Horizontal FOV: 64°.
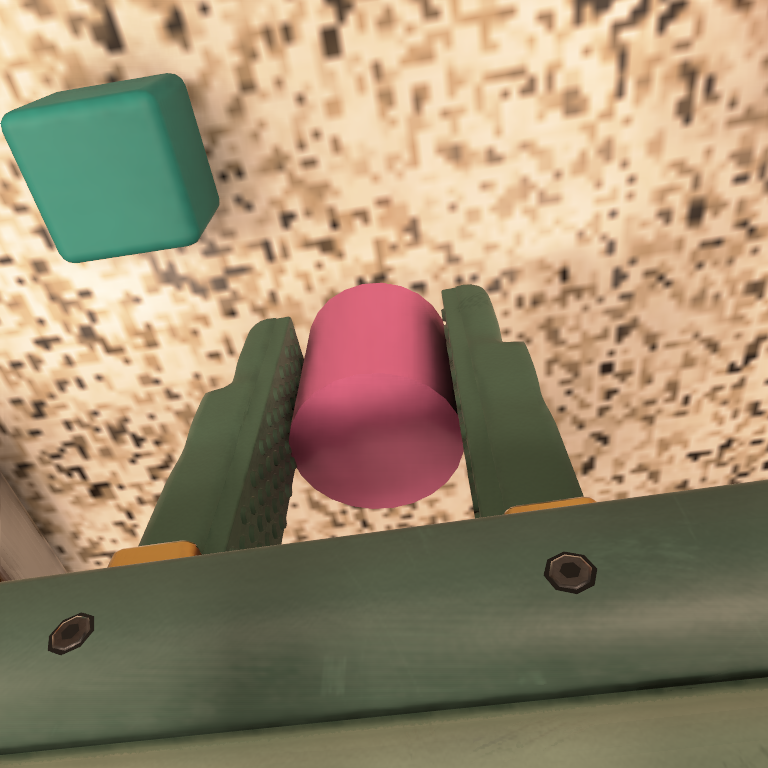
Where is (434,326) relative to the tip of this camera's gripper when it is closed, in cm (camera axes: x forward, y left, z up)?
(-0.8, -1.4, 0.2)

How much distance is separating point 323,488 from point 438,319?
0.050 metres

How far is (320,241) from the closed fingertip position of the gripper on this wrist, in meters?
0.066

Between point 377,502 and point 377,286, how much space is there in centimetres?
5.1

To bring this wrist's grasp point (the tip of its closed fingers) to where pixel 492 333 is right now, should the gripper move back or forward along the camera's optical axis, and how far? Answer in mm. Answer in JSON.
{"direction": "back", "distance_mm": 28}

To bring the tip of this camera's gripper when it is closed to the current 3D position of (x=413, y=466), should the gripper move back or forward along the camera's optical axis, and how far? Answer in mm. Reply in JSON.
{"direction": "back", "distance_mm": 22}

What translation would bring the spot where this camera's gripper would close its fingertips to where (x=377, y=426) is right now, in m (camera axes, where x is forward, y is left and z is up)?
(-0.028, -0.001, -0.020)

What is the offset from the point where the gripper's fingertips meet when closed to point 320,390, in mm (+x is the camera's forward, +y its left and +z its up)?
(-33, 10, -13)

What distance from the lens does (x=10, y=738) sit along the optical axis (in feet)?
0.180

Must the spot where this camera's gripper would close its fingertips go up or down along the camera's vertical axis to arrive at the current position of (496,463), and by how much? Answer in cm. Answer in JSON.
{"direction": "down", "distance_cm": 2.3}

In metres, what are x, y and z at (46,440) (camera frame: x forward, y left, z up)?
(0.248, 0.135, -0.023)

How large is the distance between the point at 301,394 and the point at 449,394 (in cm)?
3.0

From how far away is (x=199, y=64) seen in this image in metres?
0.175

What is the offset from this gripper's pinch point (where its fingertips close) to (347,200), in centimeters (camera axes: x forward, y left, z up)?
(4.5, 0.9, 4.7)

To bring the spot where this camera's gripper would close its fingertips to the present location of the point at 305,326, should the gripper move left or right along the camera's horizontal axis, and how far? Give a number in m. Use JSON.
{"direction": "left", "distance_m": 0.025}

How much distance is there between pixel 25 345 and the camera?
223 mm

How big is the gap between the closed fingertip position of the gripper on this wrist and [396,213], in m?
0.065

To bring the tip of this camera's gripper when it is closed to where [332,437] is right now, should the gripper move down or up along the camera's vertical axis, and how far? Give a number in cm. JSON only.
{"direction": "down", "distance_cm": 2.2}

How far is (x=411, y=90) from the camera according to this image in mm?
180

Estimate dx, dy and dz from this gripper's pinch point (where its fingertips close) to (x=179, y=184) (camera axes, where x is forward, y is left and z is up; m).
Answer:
(0.008, 0.050, 0.040)
